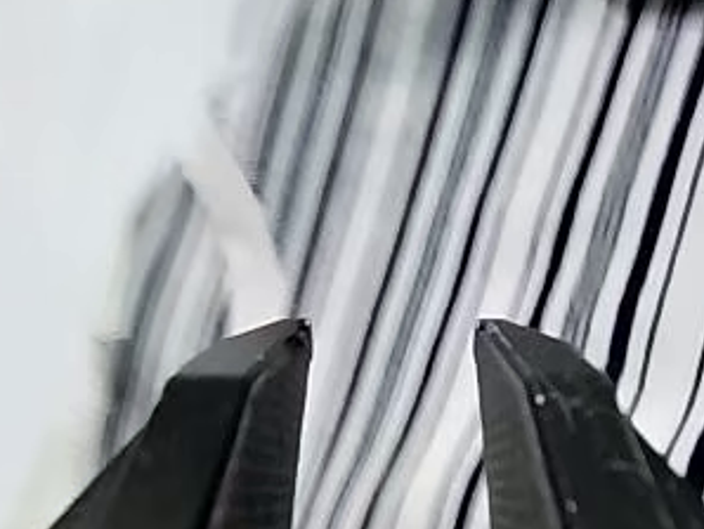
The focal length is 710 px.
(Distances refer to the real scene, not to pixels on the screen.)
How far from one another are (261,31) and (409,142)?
76mm

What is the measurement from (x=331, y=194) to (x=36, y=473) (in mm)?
120

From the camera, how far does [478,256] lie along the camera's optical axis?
161mm

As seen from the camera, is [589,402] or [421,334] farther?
[421,334]

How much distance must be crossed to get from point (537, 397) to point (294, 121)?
152 millimetres

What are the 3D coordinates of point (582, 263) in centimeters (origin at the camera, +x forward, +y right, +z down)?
(14.6, 4.8, 0.0)

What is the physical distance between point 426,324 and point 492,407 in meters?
0.076

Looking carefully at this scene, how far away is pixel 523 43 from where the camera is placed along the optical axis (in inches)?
6.81

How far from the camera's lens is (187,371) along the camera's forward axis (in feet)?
0.252

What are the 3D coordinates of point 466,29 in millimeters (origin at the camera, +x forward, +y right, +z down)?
(184, 29, -60)

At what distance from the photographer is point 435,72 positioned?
0.185m

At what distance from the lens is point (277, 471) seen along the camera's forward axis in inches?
3.08

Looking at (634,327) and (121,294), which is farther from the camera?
(121,294)

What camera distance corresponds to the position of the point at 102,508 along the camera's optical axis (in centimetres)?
6.2

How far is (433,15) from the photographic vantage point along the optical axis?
19.2 cm

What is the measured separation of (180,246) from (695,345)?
0.145 meters

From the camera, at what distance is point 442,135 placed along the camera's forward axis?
0.177 m

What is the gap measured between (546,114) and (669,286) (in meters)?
0.051

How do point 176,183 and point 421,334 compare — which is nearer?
point 421,334

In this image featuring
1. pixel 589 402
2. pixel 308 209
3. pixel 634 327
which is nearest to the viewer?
pixel 589 402

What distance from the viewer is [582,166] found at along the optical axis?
0.154m

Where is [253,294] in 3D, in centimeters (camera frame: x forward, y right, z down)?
(19.4, -2.6, 0.8)

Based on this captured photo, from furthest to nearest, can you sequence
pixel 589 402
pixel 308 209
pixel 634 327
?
pixel 308 209
pixel 634 327
pixel 589 402
